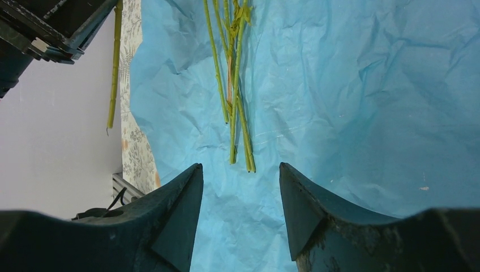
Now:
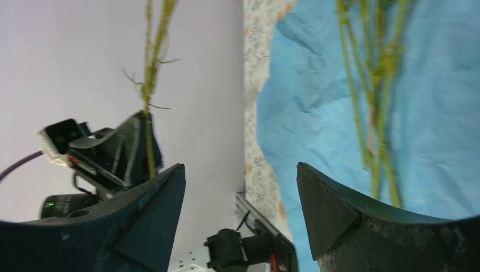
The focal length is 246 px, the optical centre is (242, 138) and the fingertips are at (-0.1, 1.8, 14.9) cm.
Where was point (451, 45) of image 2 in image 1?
[281, 7]
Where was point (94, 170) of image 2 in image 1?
out of view
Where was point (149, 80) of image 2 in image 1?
out of view
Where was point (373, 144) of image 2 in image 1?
[231, 96]
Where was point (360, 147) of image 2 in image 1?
[222, 102]
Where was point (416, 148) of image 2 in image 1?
[260, 97]
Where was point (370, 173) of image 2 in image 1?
[229, 126]
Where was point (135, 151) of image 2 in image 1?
out of view
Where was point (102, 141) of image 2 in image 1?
out of view
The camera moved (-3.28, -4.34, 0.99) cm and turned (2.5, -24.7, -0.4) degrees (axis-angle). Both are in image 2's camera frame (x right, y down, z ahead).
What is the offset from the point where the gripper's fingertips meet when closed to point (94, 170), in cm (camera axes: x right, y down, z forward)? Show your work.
In image 1: out of view, so can't triangulate
Depth by eye: about 28.8 cm
Right of the camera: about -17.5 cm
Down from the camera: about 3.7 cm
Offset = (right, down, depth) - fingertips = (-17.5, 3.7, 28.8) - (-0.1, 1.8, 14.9) = (-17.4, 1.9, 13.9) cm
Between the fingers? no
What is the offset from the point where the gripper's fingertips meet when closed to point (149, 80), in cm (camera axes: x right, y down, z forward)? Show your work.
In image 1: out of view, so can't triangulate
Depth by eye: about 24.2 cm
Right of the camera = (x - centre x) * depth / focal length = (149 - 242) * 24.2 / 246 = -9.1 cm
Down from the camera = (y - centre y) * depth / focal length = (80 - 138) * 24.2 / 246 = -5.7 cm
Offset = (right, down, depth) - fingertips = (-9.1, -5.7, 24.2) - (-0.1, 1.8, 14.9) = (-9.0, -7.5, 9.3) cm
Between the fingers? no
